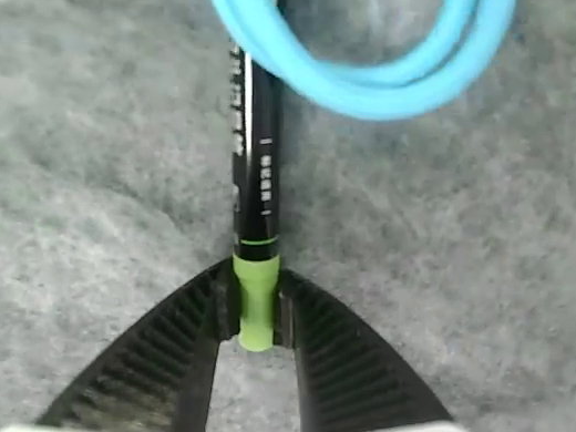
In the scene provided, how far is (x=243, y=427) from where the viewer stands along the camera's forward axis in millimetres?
141

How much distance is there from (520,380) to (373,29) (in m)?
0.10

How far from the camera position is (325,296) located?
4.53 inches

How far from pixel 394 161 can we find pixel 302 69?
34 millimetres

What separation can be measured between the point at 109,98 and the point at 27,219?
0.04 m

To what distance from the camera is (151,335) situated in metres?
0.10

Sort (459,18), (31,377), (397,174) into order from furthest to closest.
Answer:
(31,377) > (397,174) > (459,18)

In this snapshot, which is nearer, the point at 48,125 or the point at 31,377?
the point at 48,125

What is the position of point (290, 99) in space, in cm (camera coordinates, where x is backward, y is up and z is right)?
(-10.6, 2.5, 0.1)

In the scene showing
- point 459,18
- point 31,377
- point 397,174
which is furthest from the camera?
point 31,377

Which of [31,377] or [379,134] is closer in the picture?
[379,134]

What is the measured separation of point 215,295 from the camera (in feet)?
0.37

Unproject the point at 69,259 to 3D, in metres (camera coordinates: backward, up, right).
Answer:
(-0.122, -0.011, -0.053)

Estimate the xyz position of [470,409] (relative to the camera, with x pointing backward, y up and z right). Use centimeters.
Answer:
(-13.6, -5.2, 4.9)

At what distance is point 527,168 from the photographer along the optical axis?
11.0 cm

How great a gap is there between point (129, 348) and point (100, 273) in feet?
0.10

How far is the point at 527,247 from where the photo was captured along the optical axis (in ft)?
0.39

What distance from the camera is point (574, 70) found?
0.10 meters

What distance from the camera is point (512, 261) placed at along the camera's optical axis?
0.12 meters

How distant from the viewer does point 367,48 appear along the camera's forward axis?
0.10 metres

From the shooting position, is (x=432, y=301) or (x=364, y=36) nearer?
(x=364, y=36)

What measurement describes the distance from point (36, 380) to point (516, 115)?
0.450 feet

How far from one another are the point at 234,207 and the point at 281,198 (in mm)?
12
